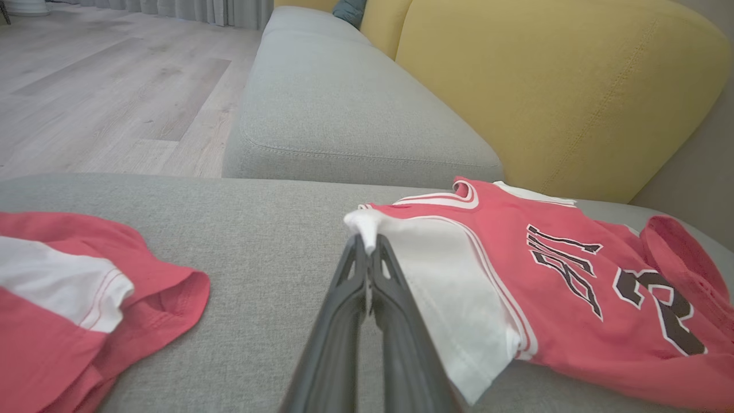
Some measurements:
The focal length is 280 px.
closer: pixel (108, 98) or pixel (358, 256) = pixel (358, 256)
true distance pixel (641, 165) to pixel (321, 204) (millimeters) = 681
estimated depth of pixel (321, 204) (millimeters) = 296
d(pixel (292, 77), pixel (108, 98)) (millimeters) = 1065
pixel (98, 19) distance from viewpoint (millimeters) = 2099
